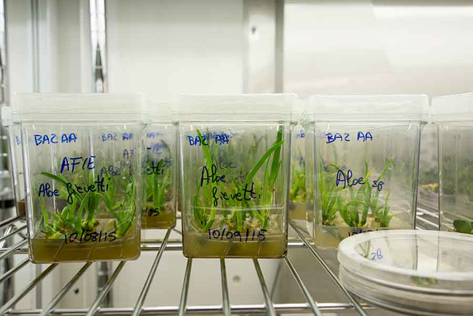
- Determine whether the clear plastic container near <82, 174> is located at a distance greater than 0.3 metres from the camera.
- Yes.
- What distance separates the clear plastic container near <82, 174> from the plastic container lid near <79, 106> in meters? A rough figure will do.
- Estimated: 0.04 metres.
- What's the z-distance of the plastic container lid near <79, 106> from the camera in meters? A rough figure will do.
- The camera is 0.38 metres from the plastic container lid near <79, 106>.
- How far does the camera sit from pixel <378, 211> in meters? A rough figure will do.
- 0.41 metres or so.
- Tell me the distance from the viewpoint to pixel <279, 119>. (Unit: meters) A rough figure will do.
- Roughly 0.39 metres.
- Based on this photo, what's the distance between pixel <378, 211> and pixel <448, 159> in meters? A rough figure will do.
- 0.06 metres or so.
- What is the depth value of pixel <408, 193> in meters? A rough figure will do.
- 0.41 metres, roughly.
